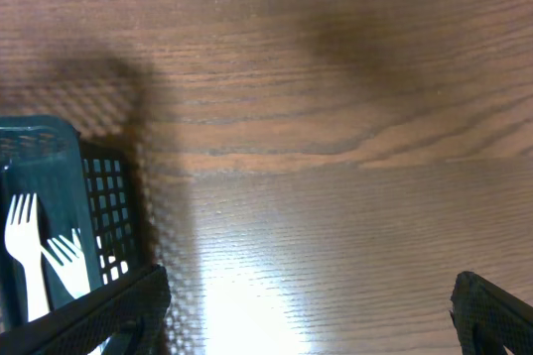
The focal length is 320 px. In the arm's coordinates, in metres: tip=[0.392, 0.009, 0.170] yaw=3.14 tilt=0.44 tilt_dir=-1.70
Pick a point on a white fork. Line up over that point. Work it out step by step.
White fork: at (23, 244)
Going straight down, the gripper lands at: (295, 218)
Offset right in the picture ≈ -0.215 m
Offset up in the picture ≈ -0.019 m
Picture right, in the arm's axes = (cos(yaw), sin(yaw)) = (cos(3.14), sin(3.14)) = (-1.000, 0.002)
Picture up, in the arm's axes = (-sin(yaw), cos(yaw)) = (-0.002, -1.000)
Move = offset right × picture right + offset up × picture up = -0.215 × (-1.000, 0.002) + (-0.019) × (-0.002, -1.000) = (0.215, 0.019) m
Goal = tip + move = (0.392, 0.009) + (0.215, 0.019) = (0.607, 0.028) m
Distance to move = √(0.215² + 0.019²) = 0.216 m
Lined up already (within 0.02 m)? 0.216 ≥ 0.02, so no
